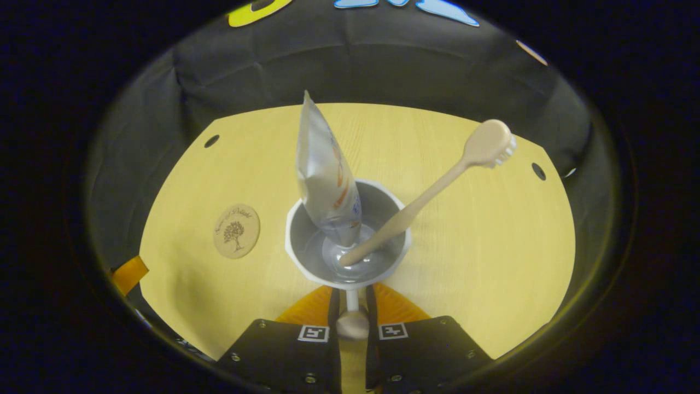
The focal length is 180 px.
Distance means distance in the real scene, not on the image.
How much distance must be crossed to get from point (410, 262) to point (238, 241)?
0.778 ft

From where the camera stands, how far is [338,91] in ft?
1.27

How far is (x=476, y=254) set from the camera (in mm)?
174

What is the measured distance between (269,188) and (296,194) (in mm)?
55

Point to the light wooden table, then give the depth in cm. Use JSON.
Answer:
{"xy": [465, 246], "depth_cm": 18.2}

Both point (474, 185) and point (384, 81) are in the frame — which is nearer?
point (474, 185)

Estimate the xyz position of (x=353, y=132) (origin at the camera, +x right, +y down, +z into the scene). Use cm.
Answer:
(1.4, -17.7, 31.2)

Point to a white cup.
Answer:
(303, 249)

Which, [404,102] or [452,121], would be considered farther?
[404,102]

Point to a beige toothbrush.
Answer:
[437, 186]

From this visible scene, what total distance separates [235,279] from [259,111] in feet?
1.78

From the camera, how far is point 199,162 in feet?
1.20

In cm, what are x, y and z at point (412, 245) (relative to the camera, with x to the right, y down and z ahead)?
(7.7, 4.2, 19.5)

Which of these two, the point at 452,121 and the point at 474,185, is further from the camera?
the point at 452,121

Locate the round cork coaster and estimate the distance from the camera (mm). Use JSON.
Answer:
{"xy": [236, 231], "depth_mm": 239}

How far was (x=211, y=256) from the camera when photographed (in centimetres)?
22.6

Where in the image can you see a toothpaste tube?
(322, 169)

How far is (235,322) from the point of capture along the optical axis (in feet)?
0.56

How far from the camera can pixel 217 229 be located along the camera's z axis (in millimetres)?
247

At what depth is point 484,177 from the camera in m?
0.23

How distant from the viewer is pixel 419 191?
0.23 m

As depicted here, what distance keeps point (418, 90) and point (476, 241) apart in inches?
16.15
